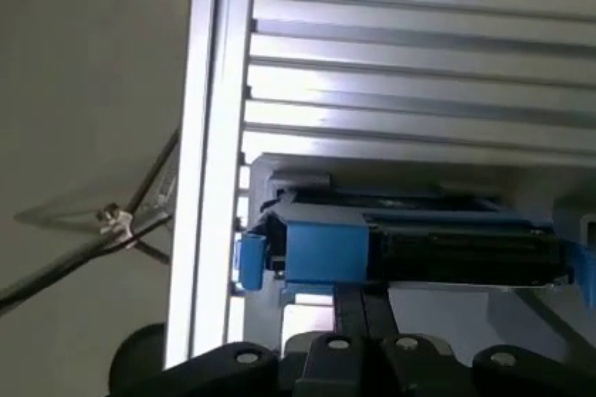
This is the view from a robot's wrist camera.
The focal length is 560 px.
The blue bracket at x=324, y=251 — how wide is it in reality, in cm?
2.6 centimeters
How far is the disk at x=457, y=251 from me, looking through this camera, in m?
I'd estimate 0.180 meters.
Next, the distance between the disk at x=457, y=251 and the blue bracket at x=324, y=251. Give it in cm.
It comes to 4.4 centimeters.
